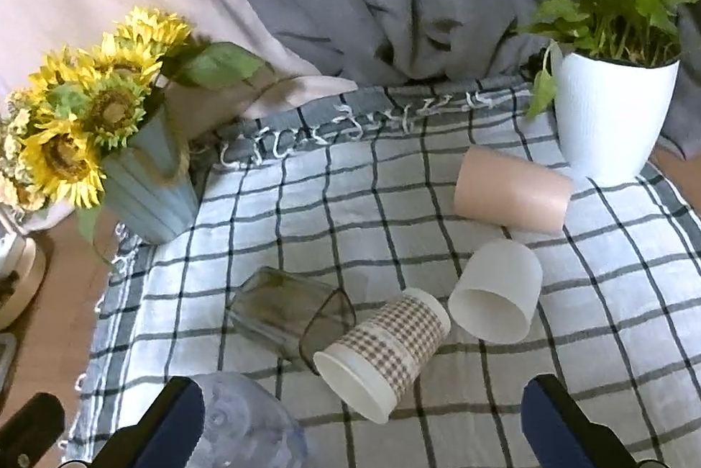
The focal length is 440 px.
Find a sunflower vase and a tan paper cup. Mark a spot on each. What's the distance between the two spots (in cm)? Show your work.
Sunflower vase: at (149, 191), depth ~ 45.9 cm
Tan paper cup: at (373, 363), depth ~ 29.2 cm
Offset in the image plane ~ 28.8 cm
Depth offset = 45.9 - 29.2 = 16.7 cm
Straight-line distance = sqrt(offset in the image plane**2 + depth offset**2) = sqrt(28.8**2 + 16.7**2) = 33.3 cm
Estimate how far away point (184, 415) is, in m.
0.095
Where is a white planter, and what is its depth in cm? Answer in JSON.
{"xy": [608, 107], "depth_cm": 35.1}
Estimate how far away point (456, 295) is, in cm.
33.0
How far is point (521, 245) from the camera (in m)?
0.333
